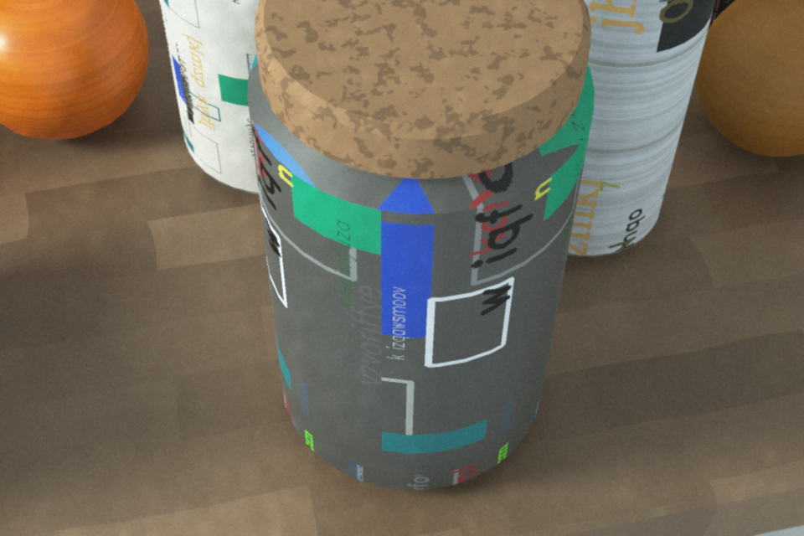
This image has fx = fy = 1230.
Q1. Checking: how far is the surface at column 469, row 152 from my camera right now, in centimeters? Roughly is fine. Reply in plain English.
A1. The scene depth at the surface at column 469, row 152 is 24 centimetres.

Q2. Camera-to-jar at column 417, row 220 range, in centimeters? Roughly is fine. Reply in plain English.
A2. The jar at column 417, row 220 is at a depth of 25 centimetres.

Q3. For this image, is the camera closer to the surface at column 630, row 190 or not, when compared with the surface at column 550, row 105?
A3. No.

